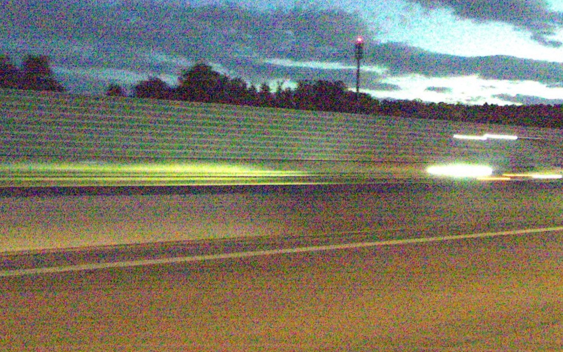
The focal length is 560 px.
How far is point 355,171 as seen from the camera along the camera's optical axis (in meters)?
38.0

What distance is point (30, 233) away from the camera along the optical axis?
806 centimetres

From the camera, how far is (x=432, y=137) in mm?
42680

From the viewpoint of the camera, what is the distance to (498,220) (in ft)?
47.5

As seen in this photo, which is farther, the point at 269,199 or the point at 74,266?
the point at 269,199

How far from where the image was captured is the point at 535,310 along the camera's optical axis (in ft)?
20.1

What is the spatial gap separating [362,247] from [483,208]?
18.5 feet

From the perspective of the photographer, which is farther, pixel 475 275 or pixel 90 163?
pixel 90 163

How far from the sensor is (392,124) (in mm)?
40132

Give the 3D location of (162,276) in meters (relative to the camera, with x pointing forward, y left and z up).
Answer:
(7.10, 1.55, -1.24)

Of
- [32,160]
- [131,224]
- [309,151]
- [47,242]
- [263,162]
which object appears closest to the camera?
[47,242]

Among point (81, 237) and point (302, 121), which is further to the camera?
point (302, 121)

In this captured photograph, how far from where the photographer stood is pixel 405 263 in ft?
28.2

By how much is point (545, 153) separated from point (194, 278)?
114 feet

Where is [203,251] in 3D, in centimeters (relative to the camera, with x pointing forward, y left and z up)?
(904, 129, -118)

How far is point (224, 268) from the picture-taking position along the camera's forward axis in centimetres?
768

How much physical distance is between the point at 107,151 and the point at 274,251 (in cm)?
2088

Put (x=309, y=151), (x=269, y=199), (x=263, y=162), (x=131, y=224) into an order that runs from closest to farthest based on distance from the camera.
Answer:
(x=131, y=224) < (x=269, y=199) < (x=263, y=162) < (x=309, y=151)

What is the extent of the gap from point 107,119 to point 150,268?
2216cm

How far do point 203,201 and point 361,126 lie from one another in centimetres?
2954

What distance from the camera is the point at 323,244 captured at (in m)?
10.2

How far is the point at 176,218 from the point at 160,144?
827 inches

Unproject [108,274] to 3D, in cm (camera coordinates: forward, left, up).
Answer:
(710, 226, -123)
